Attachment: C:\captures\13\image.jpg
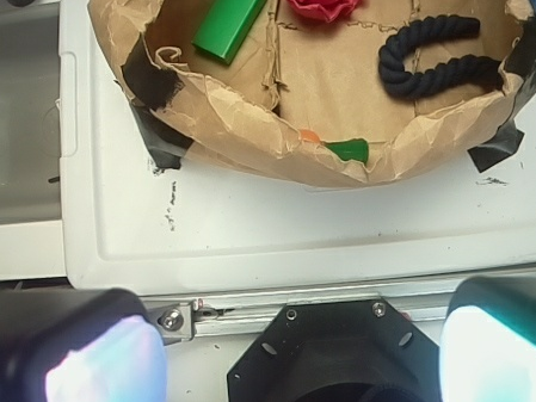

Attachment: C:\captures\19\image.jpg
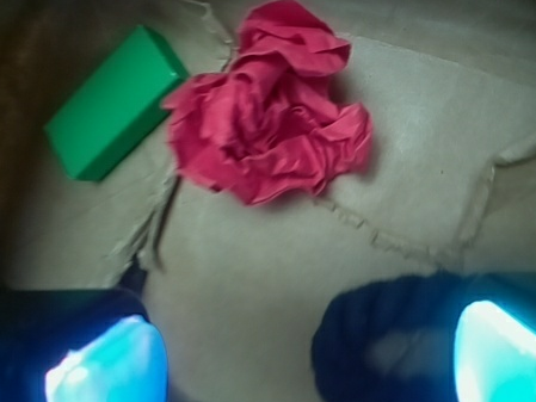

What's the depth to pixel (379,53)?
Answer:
Roughly 137 mm
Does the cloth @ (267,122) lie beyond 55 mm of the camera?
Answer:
Yes
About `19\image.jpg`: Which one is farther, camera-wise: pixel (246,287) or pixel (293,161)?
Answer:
Pixel (246,287)
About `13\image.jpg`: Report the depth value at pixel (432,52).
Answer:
Roughly 277 mm
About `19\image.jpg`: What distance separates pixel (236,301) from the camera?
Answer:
Roughly 154 mm
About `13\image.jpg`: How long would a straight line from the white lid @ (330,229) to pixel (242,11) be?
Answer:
Roughly 171 mm
